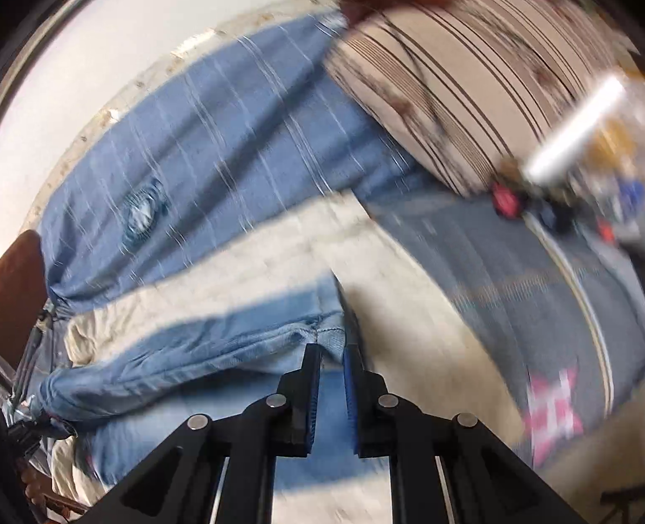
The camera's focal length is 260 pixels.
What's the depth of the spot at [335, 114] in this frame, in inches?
16.8
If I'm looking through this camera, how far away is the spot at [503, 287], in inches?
8.9
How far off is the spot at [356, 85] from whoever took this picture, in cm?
29.9
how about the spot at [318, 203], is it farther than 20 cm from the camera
Yes.
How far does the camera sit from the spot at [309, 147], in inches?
17.3
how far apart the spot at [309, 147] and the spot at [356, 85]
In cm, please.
16.2
